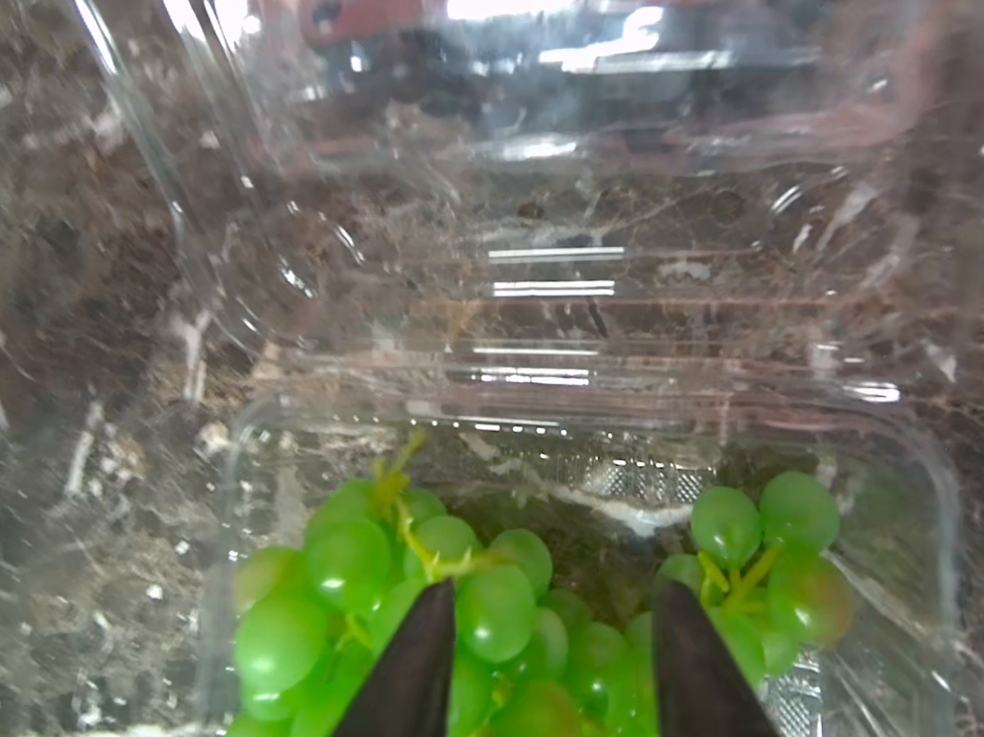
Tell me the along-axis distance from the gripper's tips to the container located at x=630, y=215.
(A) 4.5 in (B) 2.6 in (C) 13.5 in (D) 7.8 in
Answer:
A
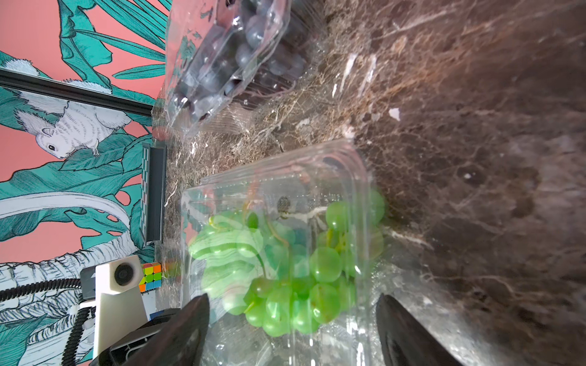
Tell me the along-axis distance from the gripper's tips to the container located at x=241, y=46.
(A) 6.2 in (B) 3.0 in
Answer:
B
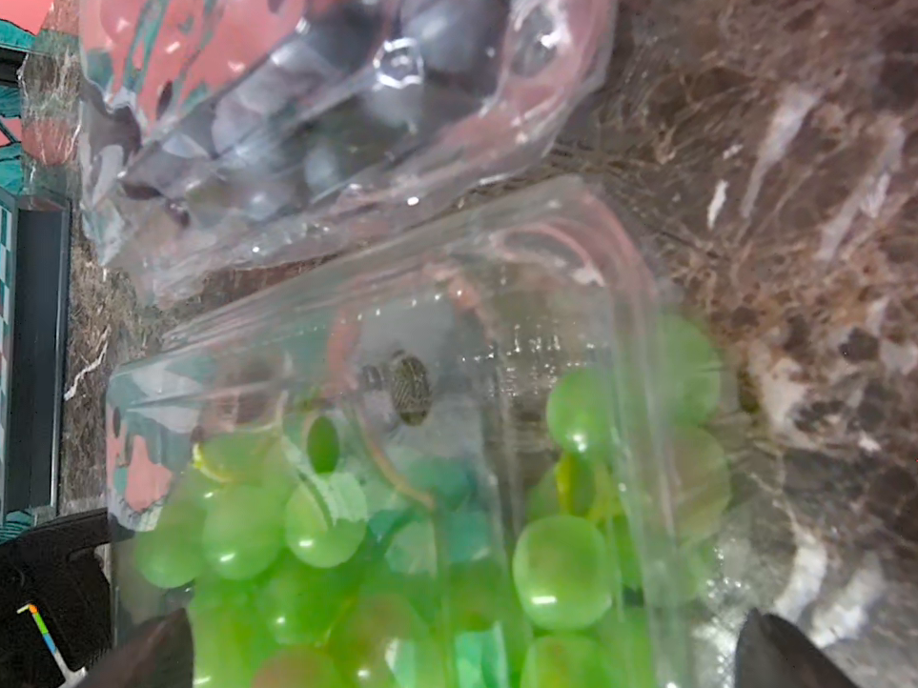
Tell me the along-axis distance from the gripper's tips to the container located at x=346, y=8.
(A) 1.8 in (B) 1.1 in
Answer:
B
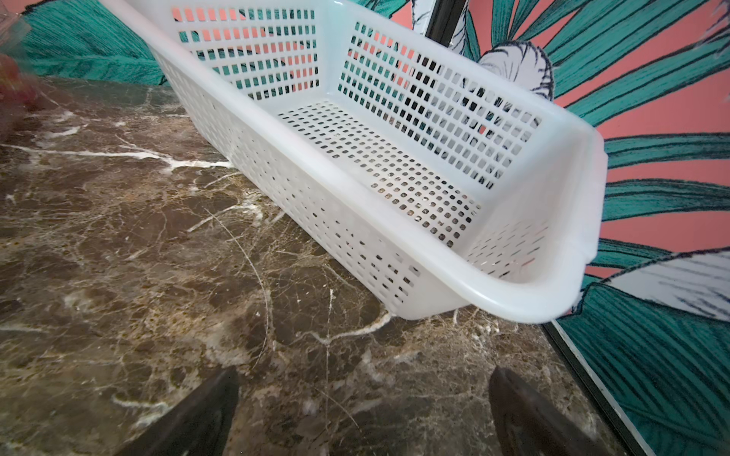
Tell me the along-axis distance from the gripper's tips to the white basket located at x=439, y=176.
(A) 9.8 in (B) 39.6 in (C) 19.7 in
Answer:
A
